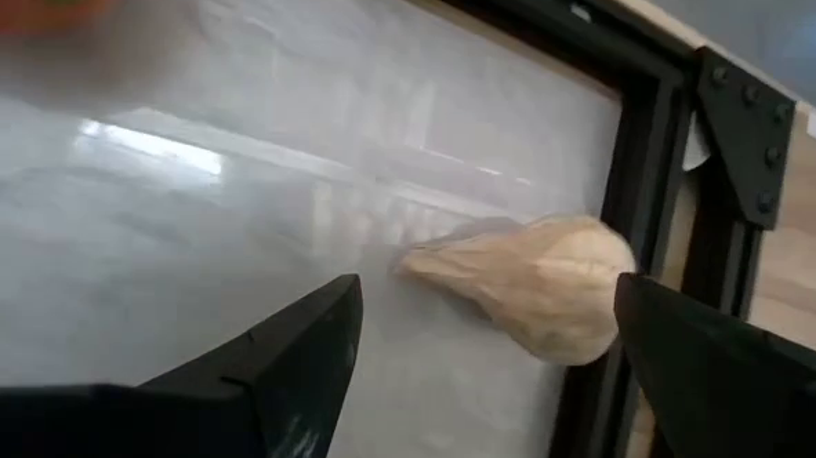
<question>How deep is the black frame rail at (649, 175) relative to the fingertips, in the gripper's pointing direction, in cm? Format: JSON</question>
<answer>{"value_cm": 6.2}</answer>
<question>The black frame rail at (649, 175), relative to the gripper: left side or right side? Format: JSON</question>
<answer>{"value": "right"}</answer>
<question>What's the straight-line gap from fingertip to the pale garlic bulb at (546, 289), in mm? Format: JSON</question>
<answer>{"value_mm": 15}</answer>
